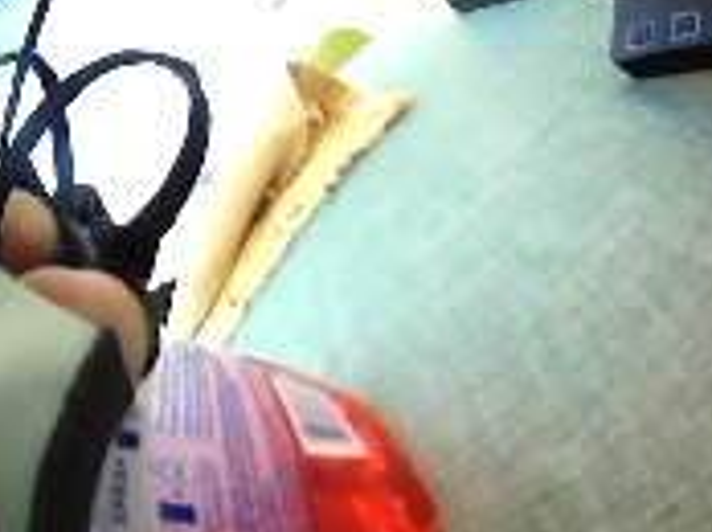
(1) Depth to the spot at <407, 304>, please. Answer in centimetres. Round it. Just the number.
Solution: 13
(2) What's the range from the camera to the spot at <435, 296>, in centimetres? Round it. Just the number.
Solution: 12
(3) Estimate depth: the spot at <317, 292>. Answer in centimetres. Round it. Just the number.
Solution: 19
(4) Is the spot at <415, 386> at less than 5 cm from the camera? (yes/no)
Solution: No
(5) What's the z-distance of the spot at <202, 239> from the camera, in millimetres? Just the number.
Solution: 360
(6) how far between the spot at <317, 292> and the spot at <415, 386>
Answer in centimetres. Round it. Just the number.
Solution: 10
